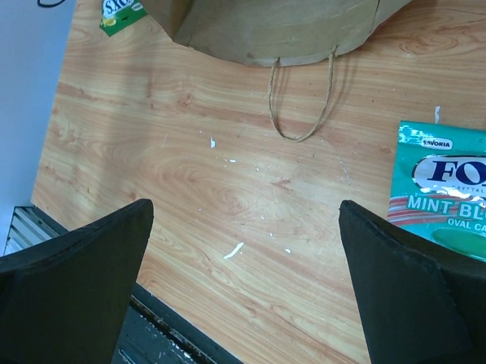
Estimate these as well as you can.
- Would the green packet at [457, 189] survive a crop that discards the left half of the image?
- yes
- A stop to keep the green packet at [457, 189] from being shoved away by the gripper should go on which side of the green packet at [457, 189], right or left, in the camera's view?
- right
